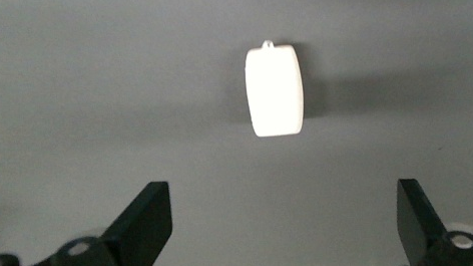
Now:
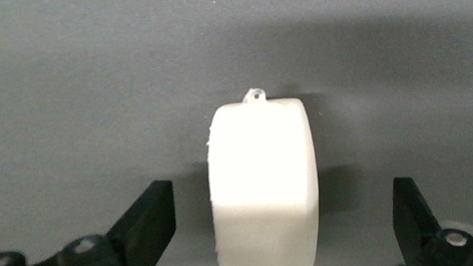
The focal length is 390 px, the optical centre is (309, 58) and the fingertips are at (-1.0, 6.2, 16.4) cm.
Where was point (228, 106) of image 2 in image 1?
[254, 51]
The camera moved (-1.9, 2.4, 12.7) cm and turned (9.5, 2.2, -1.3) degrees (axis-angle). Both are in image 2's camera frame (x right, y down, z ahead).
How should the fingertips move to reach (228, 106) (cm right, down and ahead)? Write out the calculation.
Same point in image 1: (254, 51)
Lens distortion: small
Without the rotation = (254, 51) rotated by (-9.5, -2.2, 1.3) degrees = (237, 115)
Disparity in x = 237 - 228 = 9 px, too small to triangulate
Depth ≈ 14.5 cm
Right of the camera = (x - centre x) * depth / focal length = (228 - 309) * 14.5 / 390 = -3.0 cm
Down from the camera = (y - centre y) * depth / focal length = (106 - 58) * 14.5 / 390 = 1.8 cm
Offset = (right, down, depth) - fingertips = (-3.0, 1.8, 14.5) - (-1.0, 6.2, 16.4) = (-2.0, -4.4, -1.9) cm
Between the fingers? no
